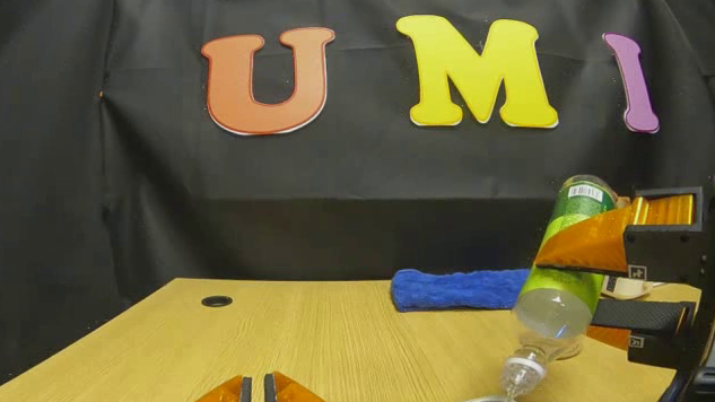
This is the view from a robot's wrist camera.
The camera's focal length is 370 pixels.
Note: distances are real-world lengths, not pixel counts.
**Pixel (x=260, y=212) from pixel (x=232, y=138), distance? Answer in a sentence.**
The distance of pixel (x=260, y=212) from pixel (x=232, y=138) is about 19.3 cm.

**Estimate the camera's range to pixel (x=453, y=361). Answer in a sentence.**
Pixel (x=453, y=361) has a depth from the camera of 36.5 cm.

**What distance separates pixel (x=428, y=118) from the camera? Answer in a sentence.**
In this image, the depth of pixel (x=428, y=118) is roughly 70.9 cm.

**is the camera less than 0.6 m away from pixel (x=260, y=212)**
no

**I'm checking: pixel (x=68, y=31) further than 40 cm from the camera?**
yes

